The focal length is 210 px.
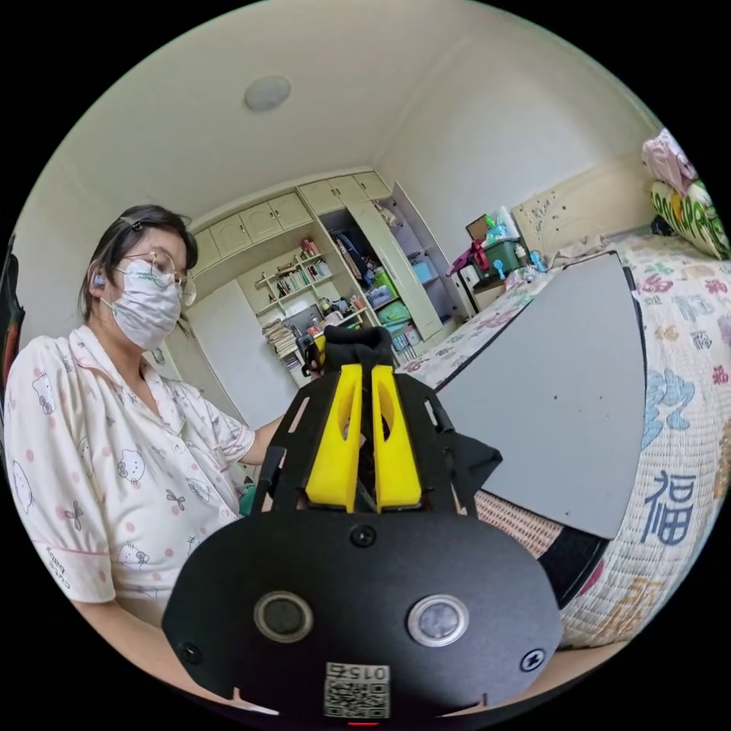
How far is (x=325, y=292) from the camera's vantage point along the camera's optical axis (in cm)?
414.4

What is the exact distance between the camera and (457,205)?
2703 mm

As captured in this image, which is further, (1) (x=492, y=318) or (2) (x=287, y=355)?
(2) (x=287, y=355)

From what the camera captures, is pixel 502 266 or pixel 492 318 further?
pixel 502 266

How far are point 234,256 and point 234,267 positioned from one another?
0.347m

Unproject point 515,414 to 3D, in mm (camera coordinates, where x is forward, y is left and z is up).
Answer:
(406, -328, -91)

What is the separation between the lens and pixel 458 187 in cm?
244.3

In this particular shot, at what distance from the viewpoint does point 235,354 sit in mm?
3873

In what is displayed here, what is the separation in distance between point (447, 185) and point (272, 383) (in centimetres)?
481.7

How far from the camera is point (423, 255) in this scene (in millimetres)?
4035

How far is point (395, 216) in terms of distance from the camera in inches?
149.53

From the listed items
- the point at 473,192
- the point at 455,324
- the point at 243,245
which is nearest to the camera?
the point at 473,192

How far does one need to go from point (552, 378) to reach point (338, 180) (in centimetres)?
496.5

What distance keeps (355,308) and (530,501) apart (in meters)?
3.750

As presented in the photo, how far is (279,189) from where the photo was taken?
2.892 meters

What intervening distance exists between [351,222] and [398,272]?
1.446 m

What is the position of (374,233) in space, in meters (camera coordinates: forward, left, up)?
(3.562, -0.134, 2.624)

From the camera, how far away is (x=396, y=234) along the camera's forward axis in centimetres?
398.3

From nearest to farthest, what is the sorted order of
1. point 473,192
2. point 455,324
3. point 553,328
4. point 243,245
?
point 553,328 → point 473,192 → point 243,245 → point 455,324

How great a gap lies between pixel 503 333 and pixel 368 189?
176.66 inches

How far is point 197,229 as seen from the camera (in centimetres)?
258.0

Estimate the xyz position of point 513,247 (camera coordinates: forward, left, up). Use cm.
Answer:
(222.3, -198.3, 169.3)

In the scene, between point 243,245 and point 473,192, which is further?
point 243,245
